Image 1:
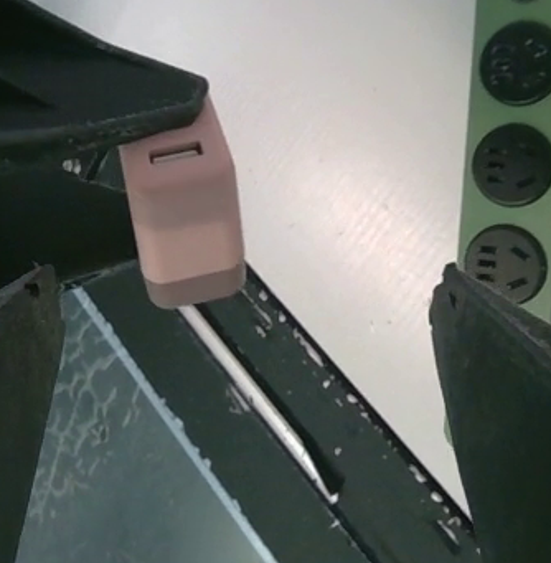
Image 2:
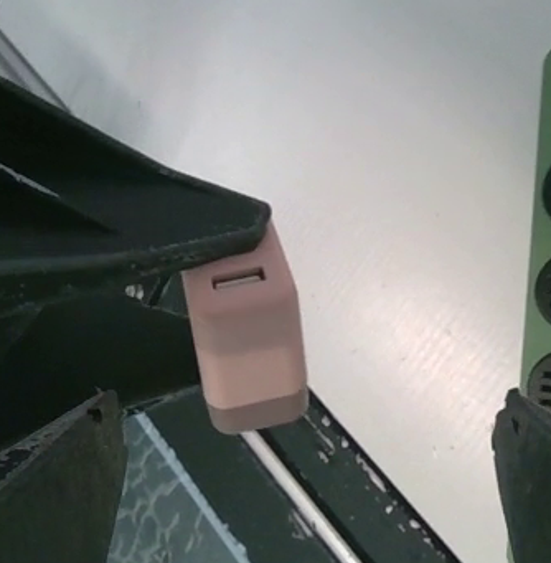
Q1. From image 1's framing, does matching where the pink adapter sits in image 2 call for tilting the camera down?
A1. No.

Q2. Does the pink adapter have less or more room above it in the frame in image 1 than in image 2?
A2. Less.

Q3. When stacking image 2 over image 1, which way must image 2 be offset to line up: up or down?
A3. Up.

